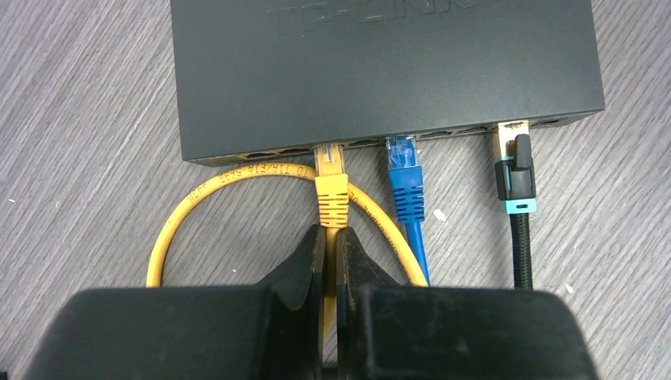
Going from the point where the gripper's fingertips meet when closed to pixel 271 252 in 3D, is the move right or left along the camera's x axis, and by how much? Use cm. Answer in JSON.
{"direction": "left", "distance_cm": 2.6}

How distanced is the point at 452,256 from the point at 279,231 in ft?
0.253

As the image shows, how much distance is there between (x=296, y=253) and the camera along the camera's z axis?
107mm

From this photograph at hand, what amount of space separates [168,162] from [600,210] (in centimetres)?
19.3

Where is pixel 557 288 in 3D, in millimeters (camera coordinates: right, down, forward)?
(94, 41, 144)

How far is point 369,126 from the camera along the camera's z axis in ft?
0.424

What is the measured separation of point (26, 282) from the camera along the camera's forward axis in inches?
6.62

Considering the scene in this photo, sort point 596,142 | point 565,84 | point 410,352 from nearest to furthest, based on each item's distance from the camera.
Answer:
point 410,352 < point 565,84 < point 596,142

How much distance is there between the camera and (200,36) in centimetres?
13.5

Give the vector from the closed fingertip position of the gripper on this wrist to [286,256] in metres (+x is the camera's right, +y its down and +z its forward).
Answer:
(-0.019, 0.011, 0.006)

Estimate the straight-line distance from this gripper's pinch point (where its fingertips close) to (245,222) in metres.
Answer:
0.039

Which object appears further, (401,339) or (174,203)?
(174,203)

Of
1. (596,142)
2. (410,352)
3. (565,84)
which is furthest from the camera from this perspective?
(596,142)

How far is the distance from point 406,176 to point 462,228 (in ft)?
0.124

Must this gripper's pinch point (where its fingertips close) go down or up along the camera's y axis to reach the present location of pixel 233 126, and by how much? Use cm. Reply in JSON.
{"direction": "up", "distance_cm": 4.4}

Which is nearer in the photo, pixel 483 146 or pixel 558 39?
pixel 558 39

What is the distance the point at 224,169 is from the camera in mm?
160

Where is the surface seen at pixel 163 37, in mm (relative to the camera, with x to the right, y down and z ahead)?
(-84, -74, 165)

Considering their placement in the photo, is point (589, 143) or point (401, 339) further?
point (589, 143)

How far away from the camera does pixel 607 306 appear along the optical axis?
0.141m

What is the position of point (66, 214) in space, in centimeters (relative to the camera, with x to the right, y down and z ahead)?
(-13.3, 1.2, 16.7)

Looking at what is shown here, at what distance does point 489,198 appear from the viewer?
0.484 feet

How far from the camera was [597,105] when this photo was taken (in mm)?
121

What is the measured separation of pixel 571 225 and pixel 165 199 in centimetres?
18.2

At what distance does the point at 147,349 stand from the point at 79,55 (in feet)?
0.642

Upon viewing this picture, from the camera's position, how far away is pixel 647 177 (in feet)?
0.464

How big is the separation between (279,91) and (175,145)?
0.065 meters
